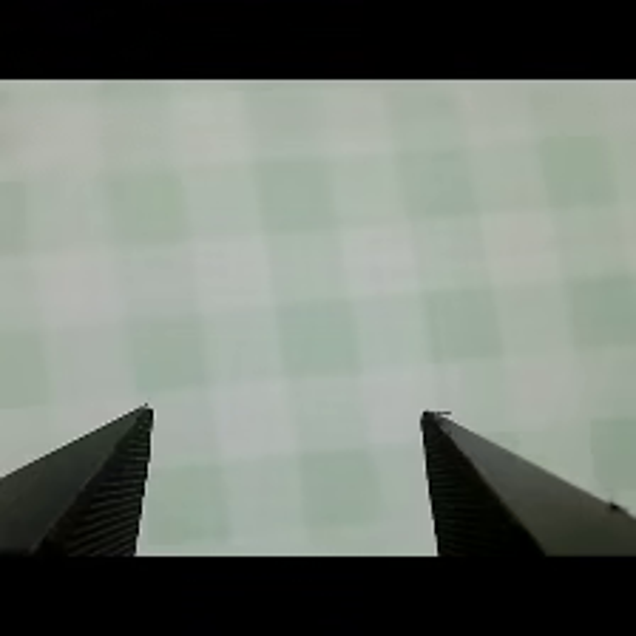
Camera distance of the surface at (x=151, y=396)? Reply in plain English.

The distance between the lens and the surface at (x=151, y=396) is 347 mm.

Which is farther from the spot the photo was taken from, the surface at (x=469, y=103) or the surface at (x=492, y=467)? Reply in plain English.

For the surface at (x=469, y=103) versus the surface at (x=492, y=467), the deeper object is the surface at (x=469, y=103).

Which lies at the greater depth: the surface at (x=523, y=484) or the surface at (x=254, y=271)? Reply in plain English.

For the surface at (x=523, y=484) versus the surface at (x=254, y=271), the deeper object is the surface at (x=254, y=271).

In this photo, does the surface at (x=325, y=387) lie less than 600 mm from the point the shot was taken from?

yes

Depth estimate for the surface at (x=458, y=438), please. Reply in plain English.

The z-distance from the camera to the surface at (x=458, y=438) is 109 mm.

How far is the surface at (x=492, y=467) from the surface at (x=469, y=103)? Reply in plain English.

Between the surface at (x=492, y=467) and the surface at (x=469, y=103), the distance is 322 mm.

